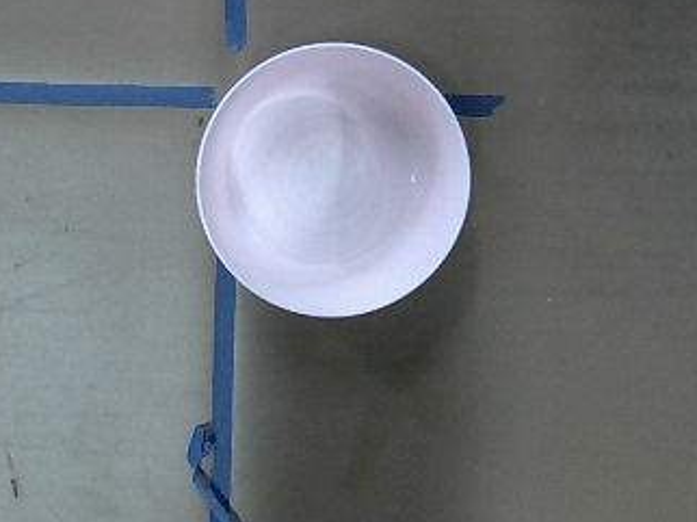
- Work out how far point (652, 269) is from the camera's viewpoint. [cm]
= 50.2
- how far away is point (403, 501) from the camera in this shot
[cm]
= 51.1
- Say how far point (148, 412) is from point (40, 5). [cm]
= 20.3
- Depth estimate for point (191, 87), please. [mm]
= 466
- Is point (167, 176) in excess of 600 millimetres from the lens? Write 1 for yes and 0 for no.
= 0
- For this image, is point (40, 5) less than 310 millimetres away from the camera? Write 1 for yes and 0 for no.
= 0
